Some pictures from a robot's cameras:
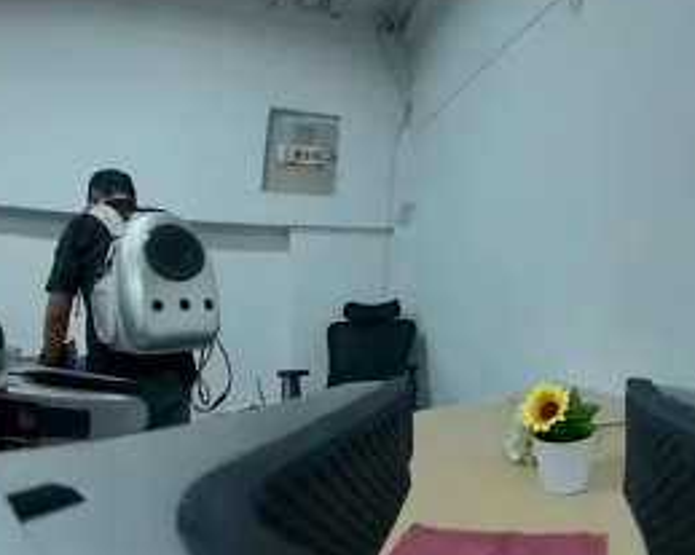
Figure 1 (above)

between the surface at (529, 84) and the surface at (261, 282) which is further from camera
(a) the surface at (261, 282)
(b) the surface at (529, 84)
a
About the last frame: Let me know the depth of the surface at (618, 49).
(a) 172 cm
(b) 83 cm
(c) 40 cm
b
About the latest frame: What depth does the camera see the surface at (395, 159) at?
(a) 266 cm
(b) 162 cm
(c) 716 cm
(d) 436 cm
a
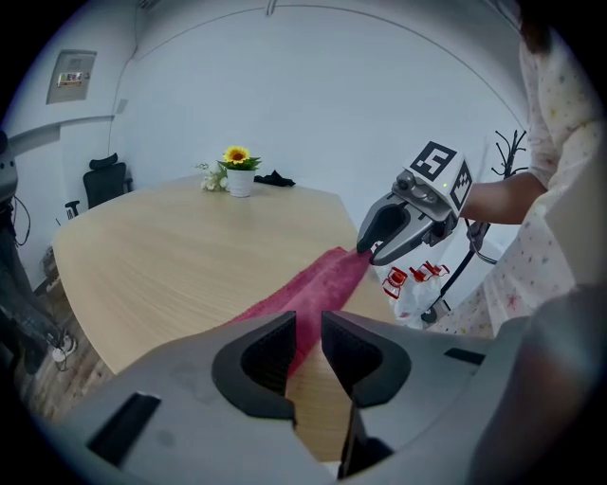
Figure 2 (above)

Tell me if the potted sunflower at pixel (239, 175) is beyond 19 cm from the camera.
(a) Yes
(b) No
a
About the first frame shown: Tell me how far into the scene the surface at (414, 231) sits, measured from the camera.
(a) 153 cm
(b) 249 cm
b
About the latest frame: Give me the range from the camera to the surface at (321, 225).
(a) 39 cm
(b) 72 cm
a
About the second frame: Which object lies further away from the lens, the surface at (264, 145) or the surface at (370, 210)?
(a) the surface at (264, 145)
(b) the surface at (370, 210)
a
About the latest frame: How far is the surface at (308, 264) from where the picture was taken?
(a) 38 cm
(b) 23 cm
b
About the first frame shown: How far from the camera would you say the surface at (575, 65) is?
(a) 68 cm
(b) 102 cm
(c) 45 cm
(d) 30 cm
b
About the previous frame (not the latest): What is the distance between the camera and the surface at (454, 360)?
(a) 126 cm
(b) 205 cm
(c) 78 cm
b
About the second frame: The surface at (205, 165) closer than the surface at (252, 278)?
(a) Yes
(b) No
b
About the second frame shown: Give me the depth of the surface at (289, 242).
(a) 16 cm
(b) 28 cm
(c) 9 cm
b
